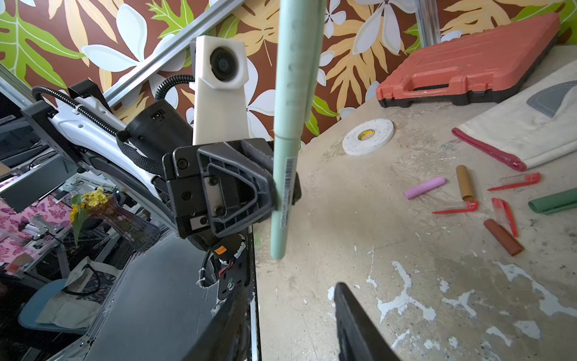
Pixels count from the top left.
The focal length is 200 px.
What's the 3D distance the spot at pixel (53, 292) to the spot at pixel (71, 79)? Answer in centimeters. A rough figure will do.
I get 141 cm.
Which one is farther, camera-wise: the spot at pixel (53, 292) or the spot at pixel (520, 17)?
The spot at pixel (53, 292), it's more distant.
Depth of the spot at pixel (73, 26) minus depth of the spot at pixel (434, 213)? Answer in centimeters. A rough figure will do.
Approximately 17 cm.
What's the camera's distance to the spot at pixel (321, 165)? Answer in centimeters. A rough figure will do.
About 53 cm from the camera.
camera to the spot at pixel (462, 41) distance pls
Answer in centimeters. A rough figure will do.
Depth: 46 cm.
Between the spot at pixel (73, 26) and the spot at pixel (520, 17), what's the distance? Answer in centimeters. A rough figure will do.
The distance is about 99 cm.
